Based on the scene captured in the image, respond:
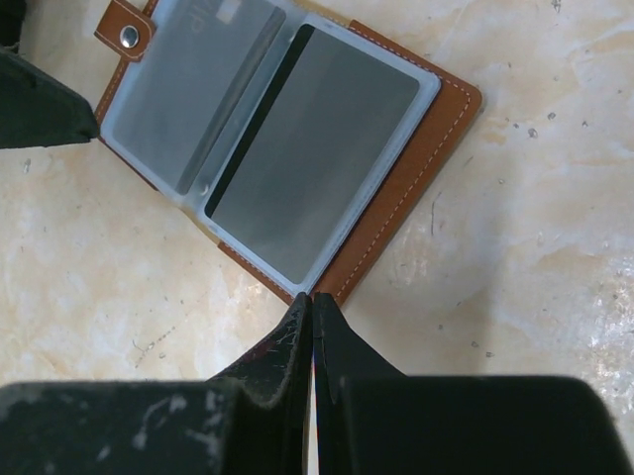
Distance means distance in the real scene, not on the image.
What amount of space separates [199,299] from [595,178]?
0.526 ft

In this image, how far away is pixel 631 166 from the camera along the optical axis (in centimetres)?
12.9

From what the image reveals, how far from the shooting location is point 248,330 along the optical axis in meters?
0.183

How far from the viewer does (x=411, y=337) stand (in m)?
0.155

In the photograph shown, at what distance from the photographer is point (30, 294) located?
0.241 meters

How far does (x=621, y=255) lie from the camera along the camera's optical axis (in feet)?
0.424

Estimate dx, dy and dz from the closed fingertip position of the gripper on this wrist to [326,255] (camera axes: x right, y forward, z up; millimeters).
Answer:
(4, 11, 15)

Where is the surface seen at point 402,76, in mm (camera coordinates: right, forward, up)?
(30, 147, 56)

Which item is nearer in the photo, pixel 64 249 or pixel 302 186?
pixel 302 186

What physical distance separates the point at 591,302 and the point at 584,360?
19 millimetres

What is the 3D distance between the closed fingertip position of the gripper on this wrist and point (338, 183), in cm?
4.3

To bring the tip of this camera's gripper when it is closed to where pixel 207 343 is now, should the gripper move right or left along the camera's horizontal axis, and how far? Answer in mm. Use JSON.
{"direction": "left", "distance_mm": 48}

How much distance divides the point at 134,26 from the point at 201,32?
3.7cm

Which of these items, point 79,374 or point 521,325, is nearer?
point 521,325

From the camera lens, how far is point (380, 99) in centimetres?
15.0

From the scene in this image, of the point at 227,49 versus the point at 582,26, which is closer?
the point at 582,26

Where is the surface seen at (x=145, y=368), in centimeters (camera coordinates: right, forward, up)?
(-8.2, 20.6, -6.3)

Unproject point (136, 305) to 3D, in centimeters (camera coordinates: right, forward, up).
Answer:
(-8.7, 20.9, -3.3)

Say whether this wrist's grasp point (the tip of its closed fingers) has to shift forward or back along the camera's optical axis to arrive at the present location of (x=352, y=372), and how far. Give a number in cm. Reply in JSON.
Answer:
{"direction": "back", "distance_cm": 6.9}

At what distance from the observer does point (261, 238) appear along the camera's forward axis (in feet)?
0.556

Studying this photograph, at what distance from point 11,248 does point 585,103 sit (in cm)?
29.0

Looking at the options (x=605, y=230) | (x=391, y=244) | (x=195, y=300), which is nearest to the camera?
(x=605, y=230)

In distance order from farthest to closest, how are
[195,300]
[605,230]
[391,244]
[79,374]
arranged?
[79,374] → [195,300] → [391,244] → [605,230]

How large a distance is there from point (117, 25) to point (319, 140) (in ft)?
0.381

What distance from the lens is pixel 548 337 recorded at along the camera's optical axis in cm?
13.7

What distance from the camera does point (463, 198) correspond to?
149mm

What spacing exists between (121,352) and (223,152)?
0.374 ft
